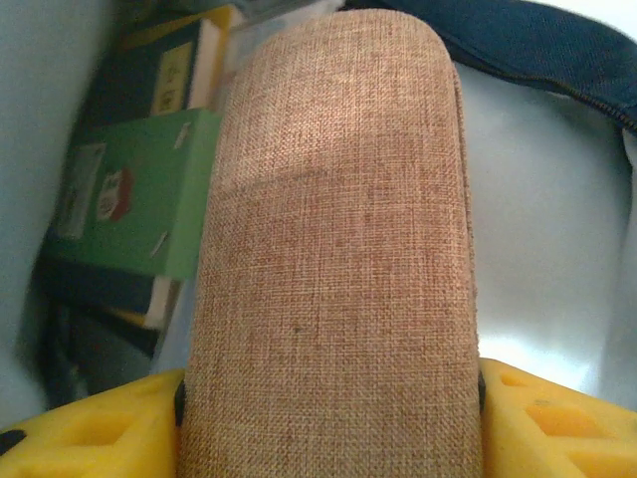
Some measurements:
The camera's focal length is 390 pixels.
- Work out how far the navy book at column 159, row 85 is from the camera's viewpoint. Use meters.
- 0.251m.
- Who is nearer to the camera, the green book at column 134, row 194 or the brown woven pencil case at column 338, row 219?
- The brown woven pencil case.
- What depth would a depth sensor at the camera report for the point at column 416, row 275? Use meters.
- 0.074m.
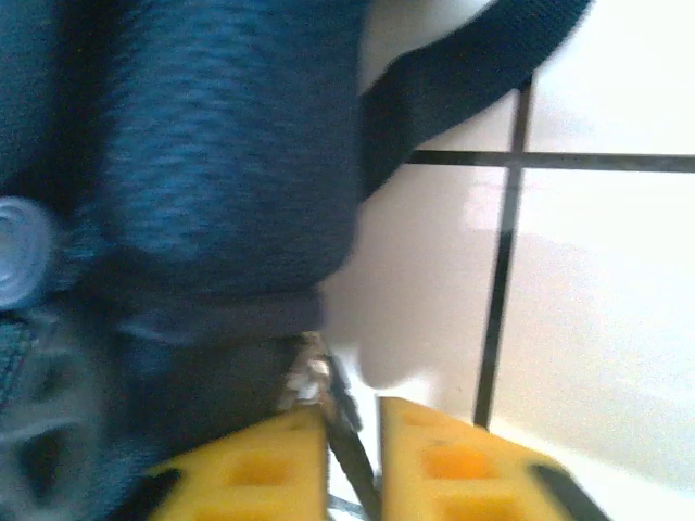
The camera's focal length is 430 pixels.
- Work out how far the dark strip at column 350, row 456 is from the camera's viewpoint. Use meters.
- 0.090m.
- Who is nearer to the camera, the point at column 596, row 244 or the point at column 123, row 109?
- The point at column 123, row 109.
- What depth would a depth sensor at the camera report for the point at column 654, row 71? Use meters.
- 0.095m.
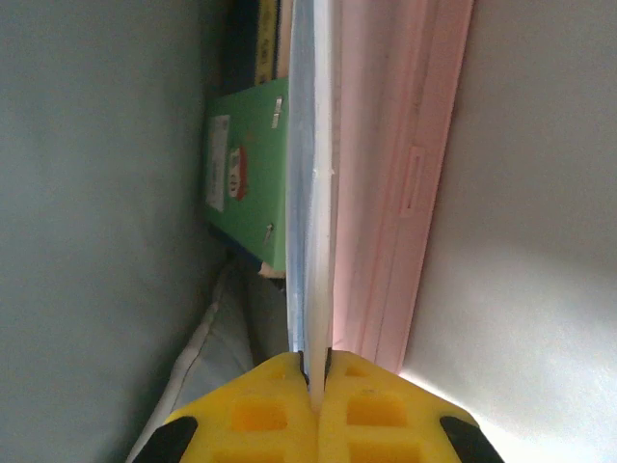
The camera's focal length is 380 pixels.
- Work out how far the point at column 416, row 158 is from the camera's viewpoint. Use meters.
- 0.152m.
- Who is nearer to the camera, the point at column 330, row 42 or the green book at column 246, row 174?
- The point at column 330, row 42.
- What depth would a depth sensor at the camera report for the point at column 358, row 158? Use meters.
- 0.145m.
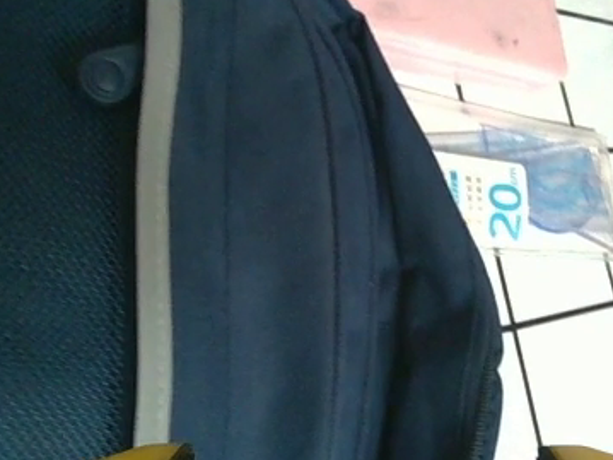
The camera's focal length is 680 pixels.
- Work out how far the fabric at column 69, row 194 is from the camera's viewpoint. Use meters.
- 0.171m.
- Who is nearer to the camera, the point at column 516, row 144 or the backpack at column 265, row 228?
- The backpack at column 265, row 228.
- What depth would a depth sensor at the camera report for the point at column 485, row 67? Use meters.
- 0.360m.
